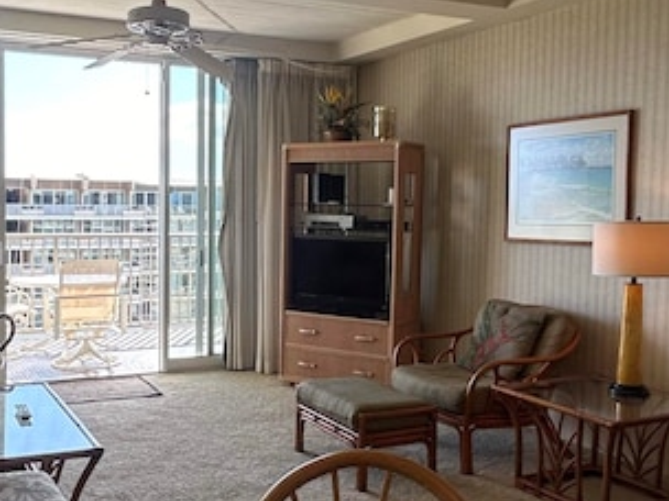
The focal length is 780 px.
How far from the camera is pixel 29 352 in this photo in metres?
6.53

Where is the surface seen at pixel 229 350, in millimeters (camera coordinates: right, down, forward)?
(-859, 814, 6265)

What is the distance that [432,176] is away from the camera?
5.73 m

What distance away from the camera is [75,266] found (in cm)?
664

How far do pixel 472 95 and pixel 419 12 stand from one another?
879 mm

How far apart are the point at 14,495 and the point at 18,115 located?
3.95 meters

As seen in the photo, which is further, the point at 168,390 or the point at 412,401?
the point at 168,390

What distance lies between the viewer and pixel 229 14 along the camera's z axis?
520 centimetres

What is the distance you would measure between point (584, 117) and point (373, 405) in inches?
79.4

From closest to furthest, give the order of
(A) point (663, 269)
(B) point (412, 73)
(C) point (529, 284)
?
(A) point (663, 269) → (C) point (529, 284) → (B) point (412, 73)

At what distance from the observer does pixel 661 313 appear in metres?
4.16

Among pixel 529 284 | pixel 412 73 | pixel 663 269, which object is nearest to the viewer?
pixel 663 269

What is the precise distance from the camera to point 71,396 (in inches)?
206

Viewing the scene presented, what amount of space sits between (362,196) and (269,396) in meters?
1.74

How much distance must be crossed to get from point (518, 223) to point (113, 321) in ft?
12.2

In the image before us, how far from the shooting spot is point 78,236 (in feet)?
22.4

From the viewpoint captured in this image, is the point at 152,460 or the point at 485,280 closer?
the point at 152,460

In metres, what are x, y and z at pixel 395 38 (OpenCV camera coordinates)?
(0.41, -1.49, 5.60)

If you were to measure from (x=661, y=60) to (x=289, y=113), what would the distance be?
2916 mm

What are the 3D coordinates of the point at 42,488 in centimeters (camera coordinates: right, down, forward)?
(-91, 75, 233)

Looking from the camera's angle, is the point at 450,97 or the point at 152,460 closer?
the point at 152,460

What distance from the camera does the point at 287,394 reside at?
558cm

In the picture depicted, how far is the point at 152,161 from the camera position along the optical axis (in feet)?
20.1
